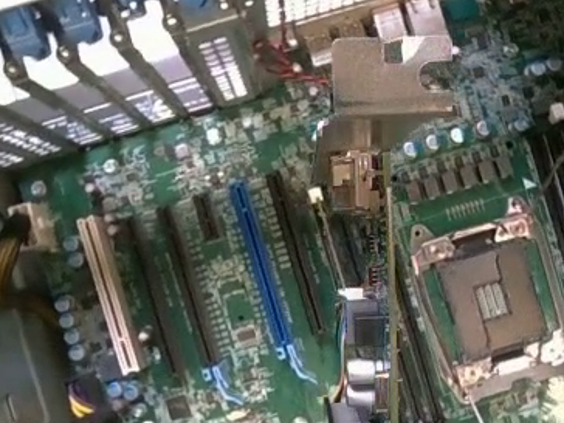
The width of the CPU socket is 0.075 meters.
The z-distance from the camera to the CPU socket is 0.334 meters.
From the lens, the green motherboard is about 0.333 meters away.
